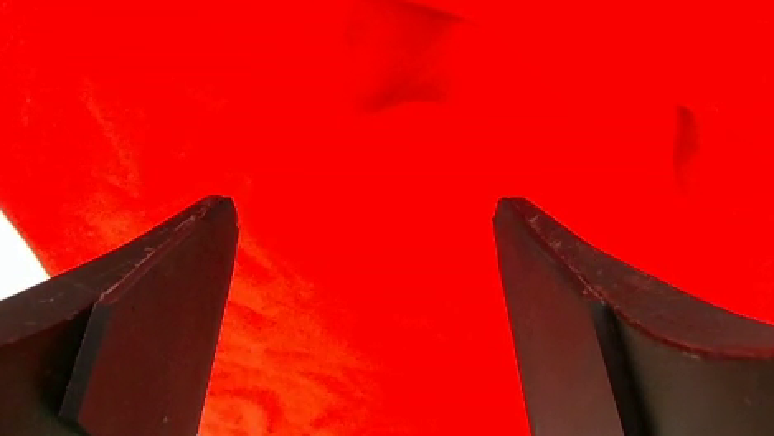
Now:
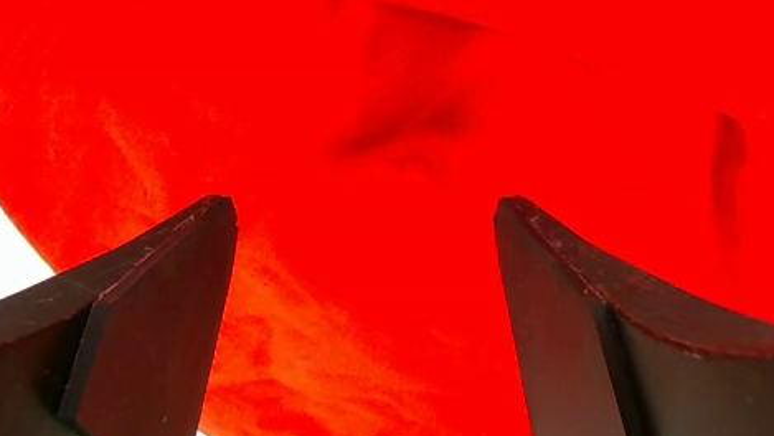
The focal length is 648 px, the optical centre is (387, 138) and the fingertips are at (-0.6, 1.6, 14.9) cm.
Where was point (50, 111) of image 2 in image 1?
[26, 80]
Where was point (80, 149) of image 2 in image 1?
[54, 118]
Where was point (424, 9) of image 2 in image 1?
out of view
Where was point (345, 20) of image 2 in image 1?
[327, 8]
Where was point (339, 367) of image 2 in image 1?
[295, 344]
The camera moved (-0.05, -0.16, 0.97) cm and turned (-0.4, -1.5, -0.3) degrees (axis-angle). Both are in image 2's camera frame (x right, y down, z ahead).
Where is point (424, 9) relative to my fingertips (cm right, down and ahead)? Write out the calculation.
Same point in image 1: out of view, so can't triangulate
Depth ≈ 15.4 cm
Right of the camera = (x − centre x) × depth / focal length = (424 − 387) × 15.4 / 648 = 0.9 cm
Down from the camera = (y − centre y) × depth / focal length = (9 − 138) × 15.4 / 648 = -3.1 cm
Offset = (right, down, depth) − fingertips = (0.9, -3.1, 15.4) − (-0.6, 1.6, 14.9) = (1.5, -4.7, 0.5) cm
If I closed now, would that point be between the fingertips? no
